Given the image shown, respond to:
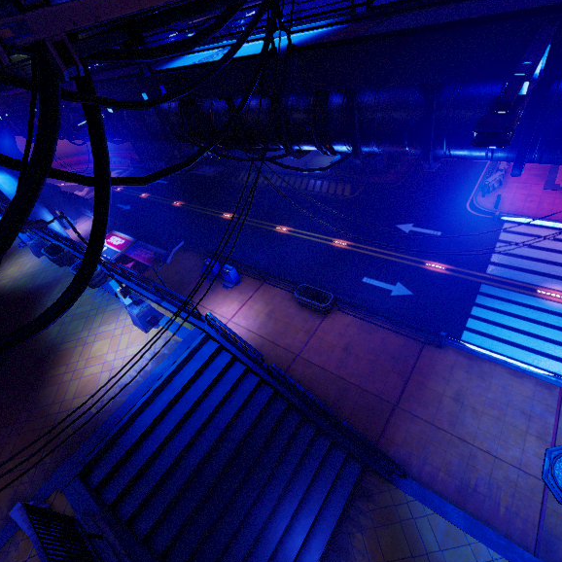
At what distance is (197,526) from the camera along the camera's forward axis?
1014 centimetres

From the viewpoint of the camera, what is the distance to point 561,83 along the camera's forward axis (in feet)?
15.3

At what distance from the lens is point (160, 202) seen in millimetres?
32967

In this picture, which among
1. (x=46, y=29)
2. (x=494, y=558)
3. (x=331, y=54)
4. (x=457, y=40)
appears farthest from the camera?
(x=494, y=558)

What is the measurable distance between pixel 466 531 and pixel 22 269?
26.2 metres

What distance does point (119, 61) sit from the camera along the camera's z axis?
3891 millimetres

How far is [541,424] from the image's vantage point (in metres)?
11.8

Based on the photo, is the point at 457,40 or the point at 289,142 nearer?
the point at 457,40

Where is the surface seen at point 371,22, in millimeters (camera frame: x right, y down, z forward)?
(2197, -6264, 7363)

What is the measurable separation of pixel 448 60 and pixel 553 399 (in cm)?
1347

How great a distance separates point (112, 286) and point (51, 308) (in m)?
12.0

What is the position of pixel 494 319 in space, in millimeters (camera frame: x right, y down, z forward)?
(10303, 1827, 15329)

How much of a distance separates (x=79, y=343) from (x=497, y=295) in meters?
20.4

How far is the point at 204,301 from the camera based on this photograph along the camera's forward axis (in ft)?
66.8

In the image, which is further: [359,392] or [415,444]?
[359,392]

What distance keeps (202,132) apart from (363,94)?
5186mm

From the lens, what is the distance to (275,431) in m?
12.0

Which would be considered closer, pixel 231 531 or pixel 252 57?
pixel 252 57

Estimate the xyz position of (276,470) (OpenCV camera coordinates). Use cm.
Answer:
(-17, 678, 1144)

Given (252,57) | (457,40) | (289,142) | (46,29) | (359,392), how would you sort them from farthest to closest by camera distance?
(359,392)
(289,142)
(252,57)
(457,40)
(46,29)

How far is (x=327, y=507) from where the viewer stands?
11.3 meters

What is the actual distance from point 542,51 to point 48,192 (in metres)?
39.4

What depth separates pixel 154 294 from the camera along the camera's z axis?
1458 cm
